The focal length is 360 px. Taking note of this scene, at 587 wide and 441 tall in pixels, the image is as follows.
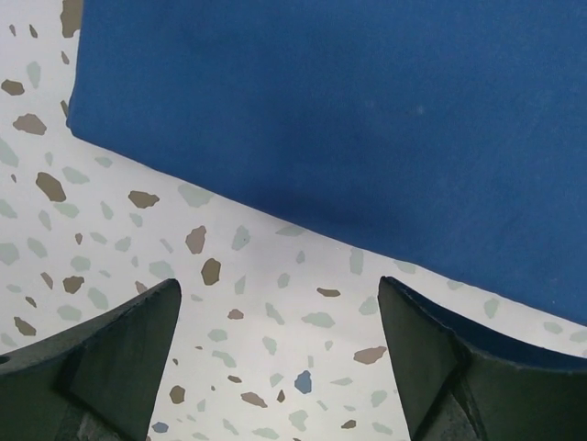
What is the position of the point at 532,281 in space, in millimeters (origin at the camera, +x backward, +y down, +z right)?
(-187, 31, 123)

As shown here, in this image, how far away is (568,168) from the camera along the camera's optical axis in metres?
0.166

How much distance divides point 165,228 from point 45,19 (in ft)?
0.406

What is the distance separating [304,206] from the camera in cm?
19.3

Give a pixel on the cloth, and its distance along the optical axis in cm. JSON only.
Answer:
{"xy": [348, 120], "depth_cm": 17.4}

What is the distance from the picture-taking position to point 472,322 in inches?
3.73

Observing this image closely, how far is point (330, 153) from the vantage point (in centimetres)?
18.1

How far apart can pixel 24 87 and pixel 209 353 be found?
0.653 feet

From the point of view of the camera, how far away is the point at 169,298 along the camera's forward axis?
13.4cm

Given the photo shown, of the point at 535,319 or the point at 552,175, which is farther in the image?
the point at 535,319

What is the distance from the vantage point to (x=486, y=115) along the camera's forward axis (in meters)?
0.164

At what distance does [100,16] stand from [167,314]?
0.498 ft

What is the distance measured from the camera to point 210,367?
0.259 meters

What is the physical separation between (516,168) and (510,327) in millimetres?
100

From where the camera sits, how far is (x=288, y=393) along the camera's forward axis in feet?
0.843

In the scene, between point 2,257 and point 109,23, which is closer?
point 109,23

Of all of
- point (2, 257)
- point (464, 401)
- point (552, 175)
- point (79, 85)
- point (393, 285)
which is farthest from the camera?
point (2, 257)

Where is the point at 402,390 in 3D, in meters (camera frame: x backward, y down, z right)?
(-0.119, 0.056, 0.035)
